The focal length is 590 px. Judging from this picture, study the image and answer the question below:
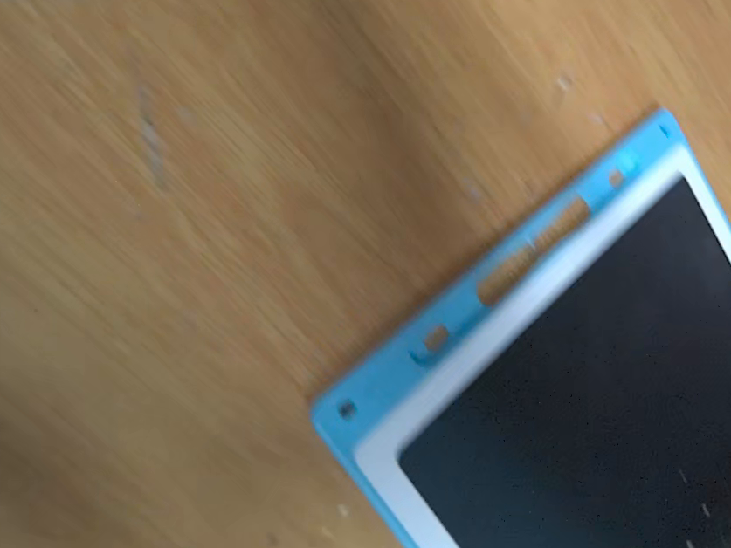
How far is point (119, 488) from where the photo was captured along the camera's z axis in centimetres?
15.0

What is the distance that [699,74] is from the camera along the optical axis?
0.261 meters

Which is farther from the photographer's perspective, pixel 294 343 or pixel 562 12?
pixel 562 12

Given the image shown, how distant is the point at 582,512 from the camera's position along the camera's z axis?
0.608ft

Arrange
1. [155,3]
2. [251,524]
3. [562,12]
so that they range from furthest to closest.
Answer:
[562,12] → [155,3] → [251,524]

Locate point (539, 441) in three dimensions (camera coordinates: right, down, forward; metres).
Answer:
(0.059, 0.053, 0.186)

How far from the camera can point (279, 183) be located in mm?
179

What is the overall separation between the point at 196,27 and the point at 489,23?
0.331ft

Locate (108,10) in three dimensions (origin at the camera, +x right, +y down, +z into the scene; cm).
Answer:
(-6.2, -6.2, 17.6)

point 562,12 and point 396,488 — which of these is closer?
point 396,488

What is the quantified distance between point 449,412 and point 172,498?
0.253 ft

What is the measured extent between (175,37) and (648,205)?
0.572 feet

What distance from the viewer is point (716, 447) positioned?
0.696 ft

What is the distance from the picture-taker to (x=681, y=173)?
0.787 ft

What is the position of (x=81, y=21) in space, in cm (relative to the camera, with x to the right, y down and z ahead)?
(-6.7, -5.8, 17.3)

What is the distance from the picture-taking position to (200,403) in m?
0.159

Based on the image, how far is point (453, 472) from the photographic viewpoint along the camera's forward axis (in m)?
0.173

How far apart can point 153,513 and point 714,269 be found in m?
0.227

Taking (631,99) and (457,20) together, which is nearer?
(457,20)

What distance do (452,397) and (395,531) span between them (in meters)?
0.041

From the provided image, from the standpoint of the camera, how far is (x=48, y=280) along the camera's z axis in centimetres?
15.6

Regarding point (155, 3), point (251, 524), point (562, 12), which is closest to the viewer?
point (251, 524)

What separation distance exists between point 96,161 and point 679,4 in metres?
0.255
